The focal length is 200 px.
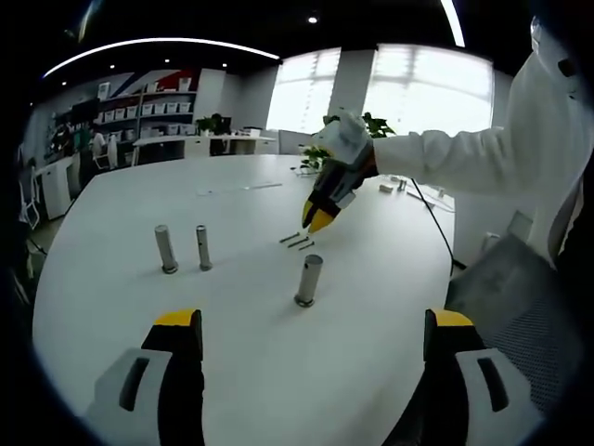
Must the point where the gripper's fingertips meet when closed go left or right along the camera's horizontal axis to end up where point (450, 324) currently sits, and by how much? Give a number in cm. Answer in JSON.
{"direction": "right", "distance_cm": 6.8}

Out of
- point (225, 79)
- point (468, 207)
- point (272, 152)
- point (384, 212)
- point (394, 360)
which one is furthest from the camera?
point (225, 79)

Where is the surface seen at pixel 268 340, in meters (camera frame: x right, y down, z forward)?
(-0.043, 0.116, 0.175)

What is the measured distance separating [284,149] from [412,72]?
212.7 centimetres

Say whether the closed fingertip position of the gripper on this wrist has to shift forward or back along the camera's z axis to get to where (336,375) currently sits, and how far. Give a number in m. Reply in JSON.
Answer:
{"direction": "forward", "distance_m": 0.034}

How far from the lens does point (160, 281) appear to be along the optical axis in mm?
198

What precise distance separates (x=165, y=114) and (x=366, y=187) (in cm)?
497.3

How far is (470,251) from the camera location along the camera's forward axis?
179.3 cm

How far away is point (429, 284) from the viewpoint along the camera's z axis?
305 mm

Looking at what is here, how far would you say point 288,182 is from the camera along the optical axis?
0.70 meters

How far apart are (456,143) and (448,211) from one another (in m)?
0.90

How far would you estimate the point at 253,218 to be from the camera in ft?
1.33

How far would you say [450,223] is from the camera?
28.08 inches

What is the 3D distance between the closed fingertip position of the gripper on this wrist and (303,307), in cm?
11.7

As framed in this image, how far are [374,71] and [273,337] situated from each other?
3244 millimetres

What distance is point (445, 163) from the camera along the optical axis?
253 millimetres

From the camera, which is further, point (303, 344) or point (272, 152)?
point (272, 152)

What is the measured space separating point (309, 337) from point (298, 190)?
0.50 m

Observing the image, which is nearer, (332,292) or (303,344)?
(303,344)

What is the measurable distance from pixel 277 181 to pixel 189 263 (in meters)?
0.50

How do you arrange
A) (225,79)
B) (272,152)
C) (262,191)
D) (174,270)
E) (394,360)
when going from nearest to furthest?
(394,360) < (174,270) < (262,191) < (272,152) < (225,79)

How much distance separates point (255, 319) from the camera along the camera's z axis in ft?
0.64

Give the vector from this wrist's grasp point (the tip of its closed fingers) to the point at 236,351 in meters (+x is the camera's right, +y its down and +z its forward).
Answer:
(-0.075, 0.062, 0.038)

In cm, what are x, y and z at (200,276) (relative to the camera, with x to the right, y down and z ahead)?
(-14.8, 6.6, 22.9)

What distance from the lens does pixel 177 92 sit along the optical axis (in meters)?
3.07

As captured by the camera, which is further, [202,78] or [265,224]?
[202,78]

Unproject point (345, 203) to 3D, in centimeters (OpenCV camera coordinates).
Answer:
(5.7, -3.7, 31.0)
